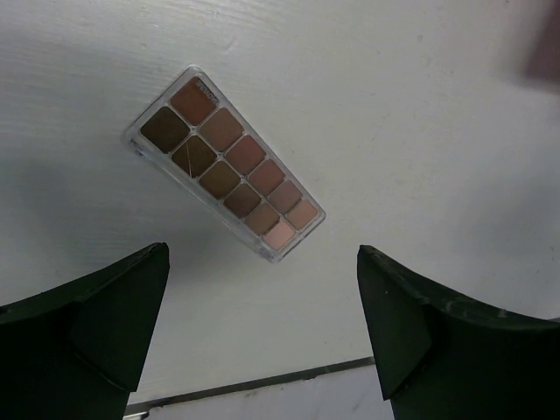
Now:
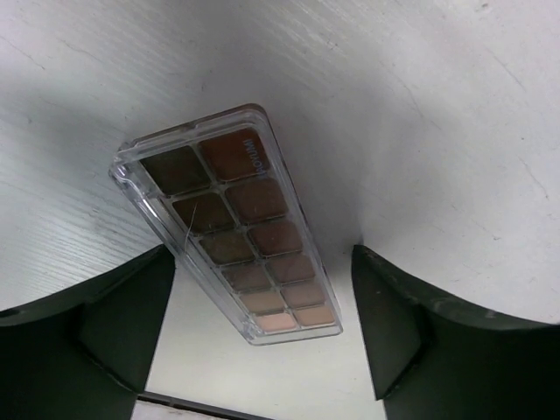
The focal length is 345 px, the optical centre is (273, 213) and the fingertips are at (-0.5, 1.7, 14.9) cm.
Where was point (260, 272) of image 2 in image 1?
[250, 191]
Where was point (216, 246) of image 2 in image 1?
[212, 181]
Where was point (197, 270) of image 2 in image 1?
[210, 208]
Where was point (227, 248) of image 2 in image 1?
[219, 179]
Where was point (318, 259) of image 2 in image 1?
[281, 160]
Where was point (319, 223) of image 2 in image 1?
[267, 131]
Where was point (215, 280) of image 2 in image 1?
[223, 213]
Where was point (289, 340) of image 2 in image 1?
[294, 245]
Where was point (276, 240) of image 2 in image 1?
[247, 156]
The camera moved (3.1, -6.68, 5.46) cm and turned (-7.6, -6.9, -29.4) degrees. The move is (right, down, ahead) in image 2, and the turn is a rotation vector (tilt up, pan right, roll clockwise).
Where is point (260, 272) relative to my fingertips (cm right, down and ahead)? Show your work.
Same point in image 1: (250, 191)
Lens distortion: small
Corrected for the turn = (250, 191) rotated by (7.6, 6.9, 29.4) degrees = (316, 148)
Shift in y = 148 - 272 = -124 px
Pixels from centre = 148 - 213 = -65 px
Depth = (focal length * move down - pixels from centre * move ahead) / shift = (345 * (-6.68) - (-65) * 5.46) / (-124) = (-2304.6 - (-354.9)) / (-124) = -1949.7 / (-124) = 15.7 cm
Right of the camera = (x - centre x) * depth / focal length = (260 - 273) * 15.7 / 345 = -0.6 cm
Down from the camera = (y - centre y) * depth / focal length = (272 - 213) * 15.7 / 345 = 2.7 cm
From the fingertips = (right, down, depth) - fingertips = (-0.6, 2.7, 15.7) - (-0.5, 1.7, 14.9) = (-0.1, 1.0, 0.8) cm
Is that point where the fingertips would close? maybe
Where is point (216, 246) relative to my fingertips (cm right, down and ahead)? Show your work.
Same point in image 1: (212, 181)
Lens distortion: small
Corrected for the turn = (212, 181) rotated by (7.6, 6.9, 29.4) degrees = (287, 121)
Shift in y = 121 - 246 = -125 px
Pixels from centre = 121 - 213 = -92 px
Depth = (focal length * move down - pixels from centre * move ahead) / shift = (345 * (-6.68) - (-92) * 5.46) / (-125) = (-2304.6 - (-502.32)) / (-125) = -1802.28 / (-125) = 14.4 cm
Right of the camera = (x - centre x) * depth / focal length = (216 - 273) * 14.4 / 345 = -2.4 cm
Down from the camera = (y - centre y) * depth / focal length = (246 - 213) * 14.4 / 345 = 1.4 cm
From the fingertips = (right, down, depth) - fingertips = (-2.4, 1.4, 14.4) - (-0.5, 1.7, 14.9) = (-1.9, -0.3, -0.5) cm
Is that point where the fingertips would close? yes
